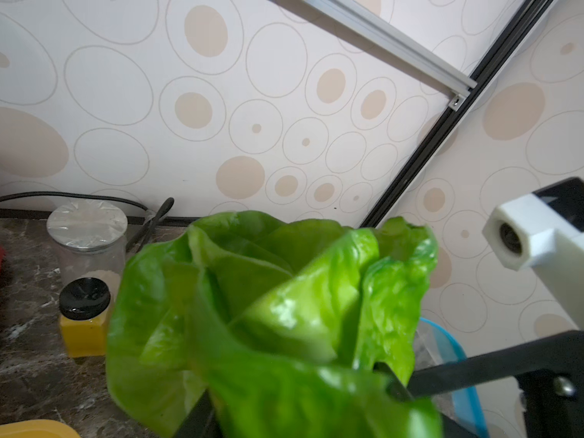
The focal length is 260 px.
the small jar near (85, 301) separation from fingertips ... 29.6 cm.
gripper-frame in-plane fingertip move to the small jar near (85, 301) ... 23.3 cm to the left, 9.9 cm down.
